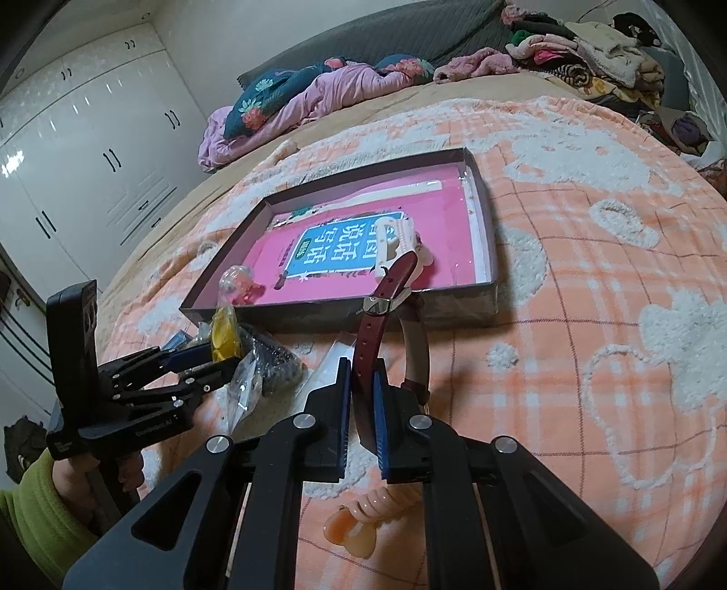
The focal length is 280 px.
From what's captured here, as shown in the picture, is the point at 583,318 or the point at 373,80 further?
the point at 373,80

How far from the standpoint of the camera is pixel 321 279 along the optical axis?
25.6cm

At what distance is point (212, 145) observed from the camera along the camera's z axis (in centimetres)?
135.5

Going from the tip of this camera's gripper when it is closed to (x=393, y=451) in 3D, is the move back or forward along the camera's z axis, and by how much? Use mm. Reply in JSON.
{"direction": "back", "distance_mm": 61}

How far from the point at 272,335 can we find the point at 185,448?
0.462 ft

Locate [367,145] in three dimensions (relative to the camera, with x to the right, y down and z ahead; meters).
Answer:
(0.014, -0.322, 0.523)

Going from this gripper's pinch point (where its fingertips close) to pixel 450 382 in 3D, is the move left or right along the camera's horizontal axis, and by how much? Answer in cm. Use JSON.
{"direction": "right", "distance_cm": 5.2}

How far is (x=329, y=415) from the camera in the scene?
82mm

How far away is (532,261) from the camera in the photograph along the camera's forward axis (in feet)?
0.590

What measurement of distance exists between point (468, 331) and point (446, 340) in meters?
0.015

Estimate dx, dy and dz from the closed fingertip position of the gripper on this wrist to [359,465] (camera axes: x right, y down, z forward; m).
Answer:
(-0.002, 0.062, 0.015)

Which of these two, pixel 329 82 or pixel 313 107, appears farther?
pixel 313 107

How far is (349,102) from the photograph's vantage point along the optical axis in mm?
1187

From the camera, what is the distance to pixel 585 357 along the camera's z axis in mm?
121

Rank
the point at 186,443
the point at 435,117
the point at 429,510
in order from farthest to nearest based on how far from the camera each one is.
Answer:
the point at 435,117 → the point at 186,443 → the point at 429,510

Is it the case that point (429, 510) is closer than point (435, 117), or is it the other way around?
point (429, 510)

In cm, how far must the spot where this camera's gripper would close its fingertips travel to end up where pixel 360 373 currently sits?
2.1

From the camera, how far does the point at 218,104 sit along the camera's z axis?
2.007m

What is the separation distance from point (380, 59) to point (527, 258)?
1.959 meters

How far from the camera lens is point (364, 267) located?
9.80 inches

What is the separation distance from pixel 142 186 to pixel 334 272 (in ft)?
8.210

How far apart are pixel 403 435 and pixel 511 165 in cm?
34.4

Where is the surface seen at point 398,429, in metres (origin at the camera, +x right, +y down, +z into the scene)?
(0.011, 0.039, 0.076)

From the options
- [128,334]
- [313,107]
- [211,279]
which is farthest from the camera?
[313,107]

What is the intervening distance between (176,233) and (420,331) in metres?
0.910

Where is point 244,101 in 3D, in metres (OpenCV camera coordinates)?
(-0.651, -1.100, 1.173)

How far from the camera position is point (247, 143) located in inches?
52.54
